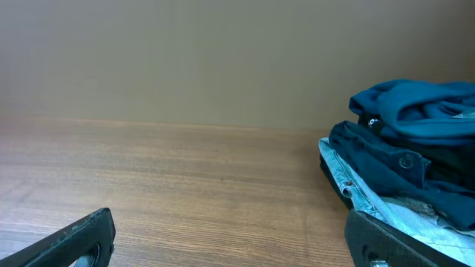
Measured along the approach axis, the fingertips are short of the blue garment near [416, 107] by 0.236 meters.
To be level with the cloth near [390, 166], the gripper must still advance 0.185 meters.
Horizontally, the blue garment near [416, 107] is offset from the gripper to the right.
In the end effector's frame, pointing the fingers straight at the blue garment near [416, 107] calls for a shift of 0.242 meters right and 0.030 meters down.
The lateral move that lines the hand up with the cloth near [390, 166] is 0.193 meters right.
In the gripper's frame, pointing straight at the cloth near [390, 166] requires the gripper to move down.
